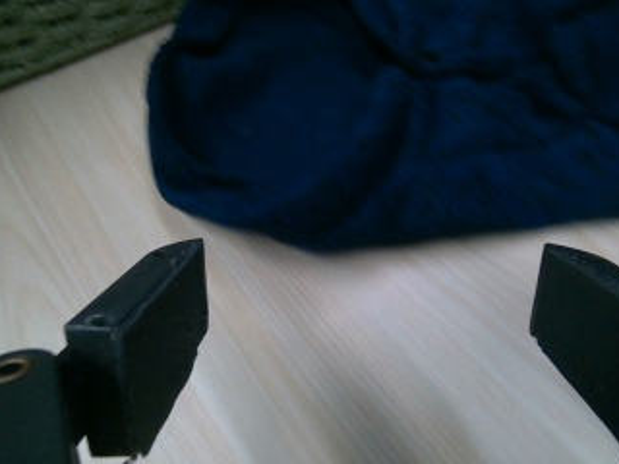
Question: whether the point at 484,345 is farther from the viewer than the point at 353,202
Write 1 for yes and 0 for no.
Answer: 0

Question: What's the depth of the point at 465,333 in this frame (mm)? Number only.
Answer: 146

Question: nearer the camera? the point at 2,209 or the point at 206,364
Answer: point at 206,364

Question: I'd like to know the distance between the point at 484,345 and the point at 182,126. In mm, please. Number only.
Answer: 166

